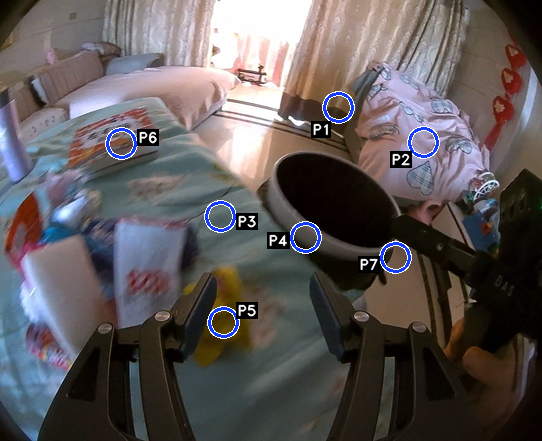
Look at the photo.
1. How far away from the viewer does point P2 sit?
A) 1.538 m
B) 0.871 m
B) 0.871 m
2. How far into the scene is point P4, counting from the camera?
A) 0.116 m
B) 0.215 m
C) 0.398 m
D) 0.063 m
B) 0.215 m
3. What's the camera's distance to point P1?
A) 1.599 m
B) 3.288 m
A) 1.599 m
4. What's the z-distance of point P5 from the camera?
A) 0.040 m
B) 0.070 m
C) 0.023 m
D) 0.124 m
D) 0.124 m
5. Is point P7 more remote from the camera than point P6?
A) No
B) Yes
B) Yes
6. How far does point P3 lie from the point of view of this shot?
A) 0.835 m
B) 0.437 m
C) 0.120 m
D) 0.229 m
D) 0.229 m
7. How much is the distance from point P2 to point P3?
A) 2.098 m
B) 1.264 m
B) 1.264 m
